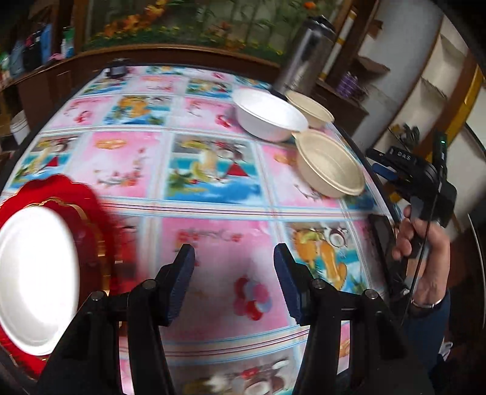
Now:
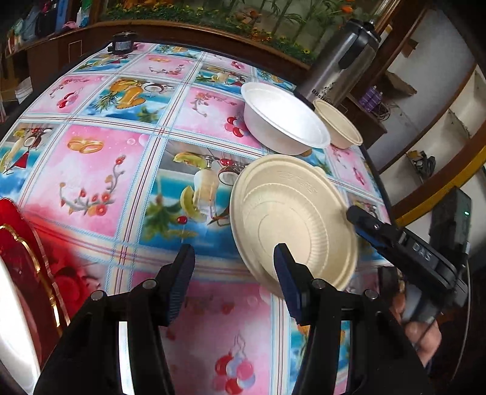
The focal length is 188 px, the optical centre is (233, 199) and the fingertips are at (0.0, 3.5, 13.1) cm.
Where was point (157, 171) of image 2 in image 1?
[171, 154]
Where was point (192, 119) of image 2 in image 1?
[191, 119]
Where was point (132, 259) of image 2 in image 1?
[161, 210]
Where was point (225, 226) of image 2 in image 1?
[226, 183]
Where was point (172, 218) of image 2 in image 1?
[187, 181]
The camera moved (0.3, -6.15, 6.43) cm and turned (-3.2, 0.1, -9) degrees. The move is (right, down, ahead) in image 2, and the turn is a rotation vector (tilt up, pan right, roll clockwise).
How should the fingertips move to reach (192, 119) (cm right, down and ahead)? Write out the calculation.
In image 1: (191, 119)
Lens distortion: too large to triangulate
Depth ≈ 24.0 cm
Right of the camera ≈ -5.7 cm
Down from the camera ≈ -11.1 cm
Offset = (right, down, depth) - fingertips = (-5.7, -11.1, 24.0) - (0.0, 3.5, 13.1) = (-5.7, -14.6, 10.9) cm
Would the fingertips close on that exact spot? no
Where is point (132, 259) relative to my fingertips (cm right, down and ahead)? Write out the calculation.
In image 1: (161, 210)
Lens distortion: too large to triangulate
Depth ≈ 13.3 cm
Right of the camera ≈ -8.3 cm
Down from the camera ≈ 5.0 cm
Offset = (right, down, depth) - fingertips = (-8.3, 5.0, 13.3) - (0.0, 3.5, 13.1) = (-8.3, 1.5, 0.2) cm
Would the fingertips close on that exact spot? no
